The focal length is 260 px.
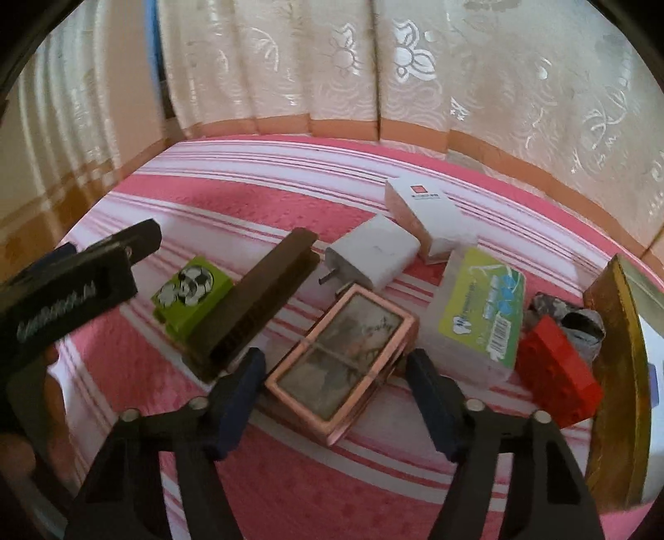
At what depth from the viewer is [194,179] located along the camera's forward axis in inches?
10.08

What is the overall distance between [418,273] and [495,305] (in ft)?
0.189

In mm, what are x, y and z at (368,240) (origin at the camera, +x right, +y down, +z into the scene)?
(20, -27, 147)

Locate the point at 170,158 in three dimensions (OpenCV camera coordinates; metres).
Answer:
(-0.278, -0.216, 0.325)

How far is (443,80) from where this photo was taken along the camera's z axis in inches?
7.78

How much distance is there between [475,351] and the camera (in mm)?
99

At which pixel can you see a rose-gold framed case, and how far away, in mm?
(342,355), 106 mm

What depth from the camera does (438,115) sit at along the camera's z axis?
0.767 ft

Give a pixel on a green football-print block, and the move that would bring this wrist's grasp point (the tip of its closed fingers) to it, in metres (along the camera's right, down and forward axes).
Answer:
(191, 295), offset (-0.070, -0.032, -0.020)

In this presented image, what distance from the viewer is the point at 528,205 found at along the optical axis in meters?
0.229

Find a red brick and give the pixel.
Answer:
(556, 374)

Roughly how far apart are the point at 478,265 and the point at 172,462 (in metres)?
0.197

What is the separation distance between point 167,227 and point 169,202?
0.053 metres

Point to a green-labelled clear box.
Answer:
(484, 312)

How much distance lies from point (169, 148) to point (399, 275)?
19.51 inches

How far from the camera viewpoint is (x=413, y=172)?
25.2cm

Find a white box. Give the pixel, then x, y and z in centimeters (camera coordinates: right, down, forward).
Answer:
(428, 212), at (6.3, -5.0, 16.1)

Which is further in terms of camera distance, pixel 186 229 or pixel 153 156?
pixel 153 156

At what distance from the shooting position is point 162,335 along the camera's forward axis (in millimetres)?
130

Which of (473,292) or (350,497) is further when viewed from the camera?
(473,292)

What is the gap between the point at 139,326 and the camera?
0.133 m

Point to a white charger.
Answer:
(374, 258)

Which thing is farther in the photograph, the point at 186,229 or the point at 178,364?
the point at 186,229
